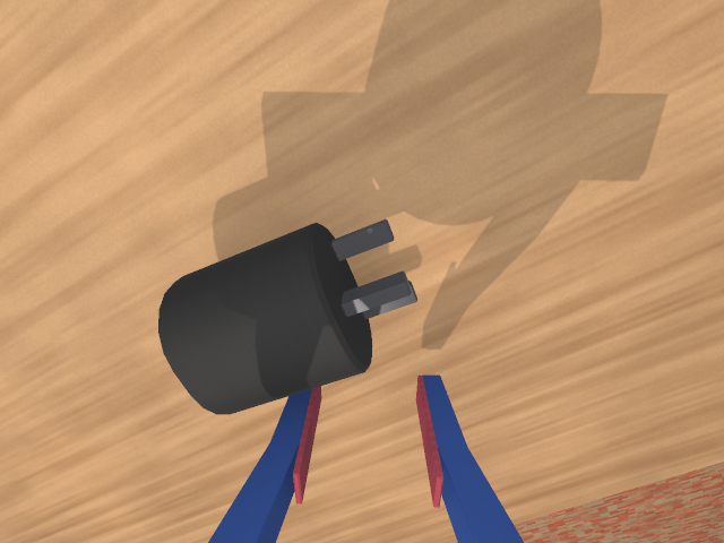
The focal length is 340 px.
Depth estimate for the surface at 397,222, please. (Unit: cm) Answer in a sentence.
The z-distance from the camera to the surface at 397,222 is 11 centimetres.
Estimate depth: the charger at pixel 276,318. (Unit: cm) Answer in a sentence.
Along the camera's viewing axis, the charger at pixel 276,318 is 8 centimetres out.
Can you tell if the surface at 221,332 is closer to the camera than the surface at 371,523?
Yes
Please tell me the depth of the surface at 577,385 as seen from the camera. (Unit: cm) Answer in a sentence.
The camera is separated from the surface at 577,385 by 13 centimetres.
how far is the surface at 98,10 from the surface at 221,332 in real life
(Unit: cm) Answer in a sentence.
The Euclidean distance from the surface at 221,332 to the surface at 98,10 measures 10 centimetres.
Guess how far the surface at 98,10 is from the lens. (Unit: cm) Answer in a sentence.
The surface at 98,10 appears at a camera distance of 10 centimetres.
